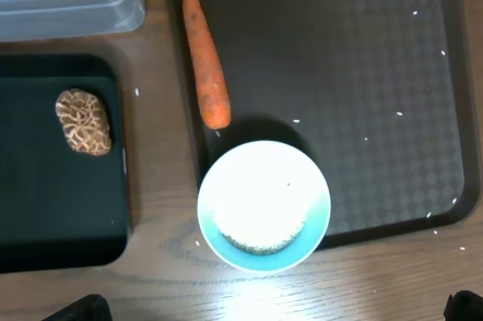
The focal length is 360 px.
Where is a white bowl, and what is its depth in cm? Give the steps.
Pixel: (266, 169)
Edges: (198, 206), (330, 206)
Apparent size = 330 − 198 = 132 px
Physical size ≈ 11.9 cm
Distance = focal length × physical size ÷ apparent size = 360 × 11.9 ÷ 132 = 32.5 cm
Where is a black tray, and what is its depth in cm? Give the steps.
Pixel: (27, 201)
Edges: (24, 56), (28, 269)
Apparent size = √((28 − 24)² + (269 − 56)²) = 213 px
Physical size ≈ 20.1 cm
Distance = focal length × physical size ÷ apparent size = 360 × 20.1 ÷ 213 = 34.0 cm
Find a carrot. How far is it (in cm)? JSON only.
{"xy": [212, 91], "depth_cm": 32.9}
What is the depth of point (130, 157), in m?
0.348
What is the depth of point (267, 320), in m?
0.374
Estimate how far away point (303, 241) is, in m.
0.341
